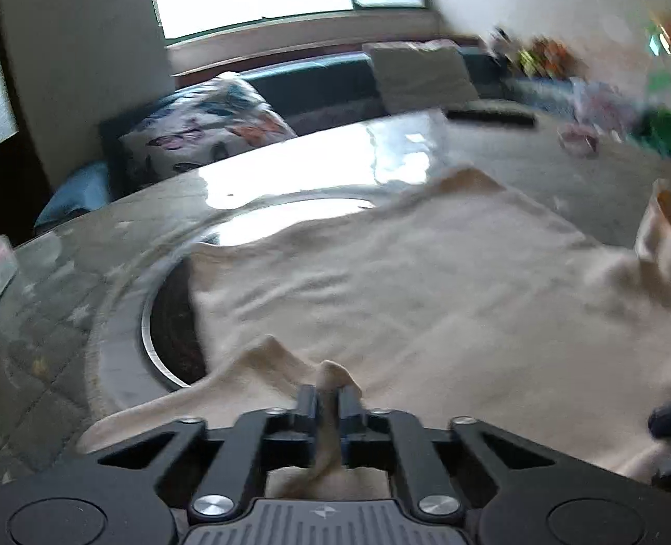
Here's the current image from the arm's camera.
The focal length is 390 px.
3D distance between the surface at (x=57, y=38) and the surface at (x=517, y=223) (feet) = 6.6
depth margin the surface at (x=319, y=91) over the surface at (x=517, y=223) (feet) = 4.9
range to the surface at (x=57, y=38) (feet) = 3.9
depth reading for the surface at (x=354, y=308) (feet) = 0.7
greater camera distance (the surface at (x=89, y=68), the surface at (x=330, y=28)) = surface at (x=330, y=28)
the surface at (x=202, y=118) distance from lens (feet) = 4.6
